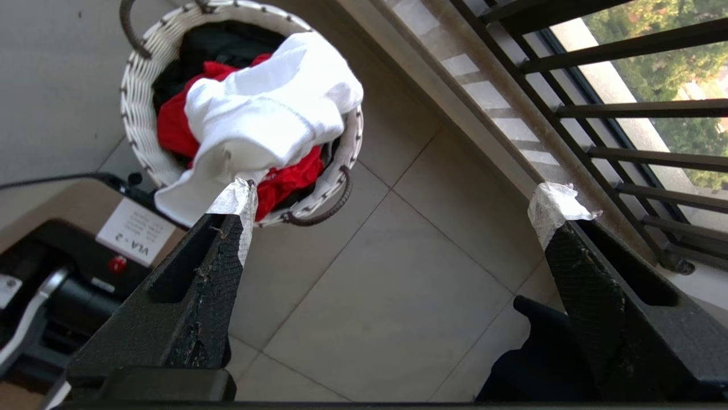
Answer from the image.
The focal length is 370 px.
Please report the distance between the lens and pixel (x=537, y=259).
1.37 m
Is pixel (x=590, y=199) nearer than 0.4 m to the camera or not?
nope
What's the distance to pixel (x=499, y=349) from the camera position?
1.41 m
